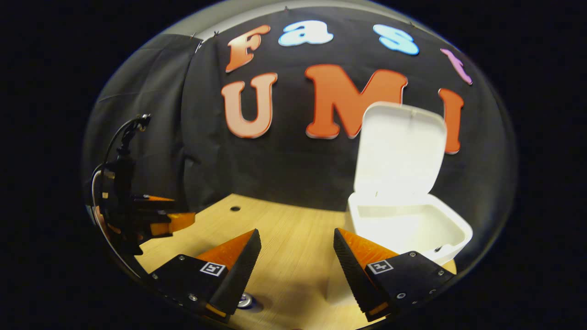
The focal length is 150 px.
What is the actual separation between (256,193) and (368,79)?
726 mm

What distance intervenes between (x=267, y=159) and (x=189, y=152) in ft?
1.264

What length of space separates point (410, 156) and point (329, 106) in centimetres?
31.3

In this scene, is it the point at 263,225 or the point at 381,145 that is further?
the point at 263,225

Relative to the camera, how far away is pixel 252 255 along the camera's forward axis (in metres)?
0.112

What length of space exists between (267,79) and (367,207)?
557mm

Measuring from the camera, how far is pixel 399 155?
8.52 inches

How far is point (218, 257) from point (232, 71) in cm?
72.3

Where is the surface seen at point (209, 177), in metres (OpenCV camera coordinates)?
(-0.408, 0.046, 0.624)

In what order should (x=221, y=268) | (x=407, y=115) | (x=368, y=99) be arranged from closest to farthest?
(x=221, y=268), (x=407, y=115), (x=368, y=99)

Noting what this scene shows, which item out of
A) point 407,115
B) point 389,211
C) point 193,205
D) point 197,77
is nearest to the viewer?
point 407,115

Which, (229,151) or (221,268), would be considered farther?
(229,151)

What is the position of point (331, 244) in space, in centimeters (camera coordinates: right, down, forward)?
(12.7, 29.5, 43.0)

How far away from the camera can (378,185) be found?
248mm

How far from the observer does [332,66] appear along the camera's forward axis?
357mm

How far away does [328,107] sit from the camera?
1.406ft

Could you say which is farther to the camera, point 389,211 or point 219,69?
point 219,69

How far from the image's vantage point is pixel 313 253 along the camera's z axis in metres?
0.398

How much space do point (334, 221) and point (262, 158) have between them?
42.1cm

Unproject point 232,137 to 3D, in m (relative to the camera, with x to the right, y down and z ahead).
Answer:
(-0.280, -0.161, 0.607)

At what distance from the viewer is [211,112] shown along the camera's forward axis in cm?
55.6

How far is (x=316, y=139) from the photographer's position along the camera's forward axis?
1.618 ft

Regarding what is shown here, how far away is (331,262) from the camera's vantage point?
1.149ft
